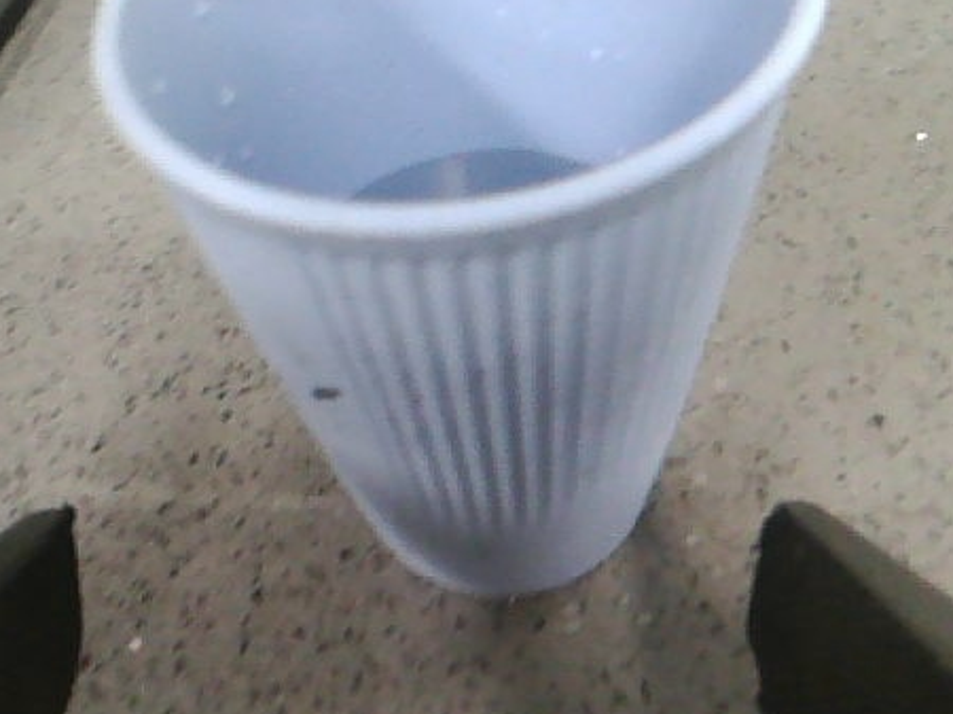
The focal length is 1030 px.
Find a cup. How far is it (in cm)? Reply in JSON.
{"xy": [450, 73], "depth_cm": 17.3}
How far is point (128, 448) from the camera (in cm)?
21.5
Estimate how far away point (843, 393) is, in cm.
20.3
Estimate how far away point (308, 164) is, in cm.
16.7
